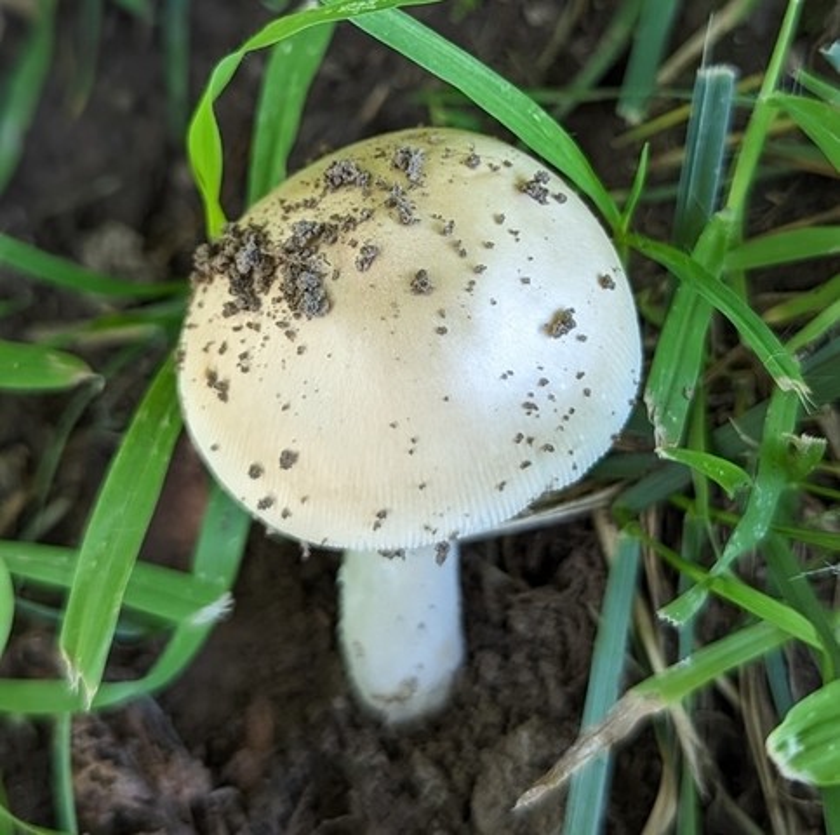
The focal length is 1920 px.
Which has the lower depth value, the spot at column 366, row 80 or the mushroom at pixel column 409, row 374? the mushroom at pixel column 409, row 374
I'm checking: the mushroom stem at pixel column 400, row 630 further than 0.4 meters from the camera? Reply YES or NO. NO
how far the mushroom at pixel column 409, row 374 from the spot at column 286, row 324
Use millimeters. 15 millimeters
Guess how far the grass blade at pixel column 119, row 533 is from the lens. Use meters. 0.224 meters
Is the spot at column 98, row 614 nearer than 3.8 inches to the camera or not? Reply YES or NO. NO
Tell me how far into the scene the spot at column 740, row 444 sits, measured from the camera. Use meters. 0.233 meters
